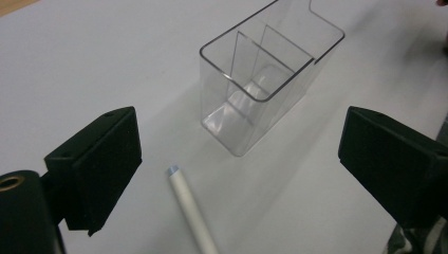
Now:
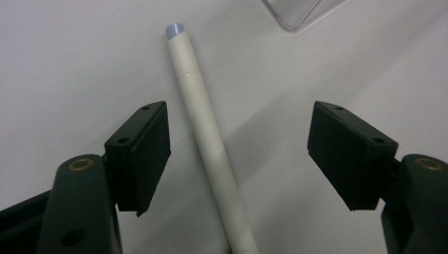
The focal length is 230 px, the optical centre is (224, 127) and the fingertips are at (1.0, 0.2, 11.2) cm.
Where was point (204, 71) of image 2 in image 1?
[196, 196]
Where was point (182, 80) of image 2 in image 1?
[180, 198]
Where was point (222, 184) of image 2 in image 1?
out of view
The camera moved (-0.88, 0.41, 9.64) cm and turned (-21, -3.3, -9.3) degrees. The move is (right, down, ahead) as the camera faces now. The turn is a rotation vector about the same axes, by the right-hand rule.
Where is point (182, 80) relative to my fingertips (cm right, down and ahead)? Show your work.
Match in image 1: (180, 198)
Lens distortion: small
With the camera's turn undone = (180, 198) rotated by (21, 3.3, 9.3) degrees = (191, 105)
Shift in y = 105 - 80 = 25 px
Pixels from centre = 105 - 127 = -22 px
Depth = (focal length * move down - pixels from centre * move ahead) / shift = (230 * 0.41 - (-22) * 9.64) / 25 = (94.3 - (-212.08)) / 25 = 306.38 / 25 = 12.3 cm
Right of the camera = (x - centre x) * depth / focal length = (182 - 224) * 12.3 / 230 = -2.2 cm
Down from the camera = (y - centre y) * depth / focal length = (80 - 127) * 12.3 / 230 = -2.5 cm
Offset = (right, down, depth) - fingertips = (-2.2, -2.5, 12.3) - (1.0, 0.2, 11.2) = (-3.2, -2.7, 1.1) cm
Would the fingertips close on that exact spot? no
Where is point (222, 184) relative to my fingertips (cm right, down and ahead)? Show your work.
Match in image 1: out of view, so can't triangulate
Depth by eye ~ 11.7 cm
Right of the camera = (x - centre x) * depth / focal length = (222 - 224) * 11.7 / 230 = -0.1 cm
Down from the camera = (y - centre y) * depth / focal length = (184 - 127) * 11.7 / 230 = 2.9 cm
Offset = (right, down, depth) - fingertips = (-0.1, 2.9, 11.7) - (1.0, 0.2, 11.2) = (-1.1, 2.7, 0.5) cm
Would the fingertips close on that exact spot? no
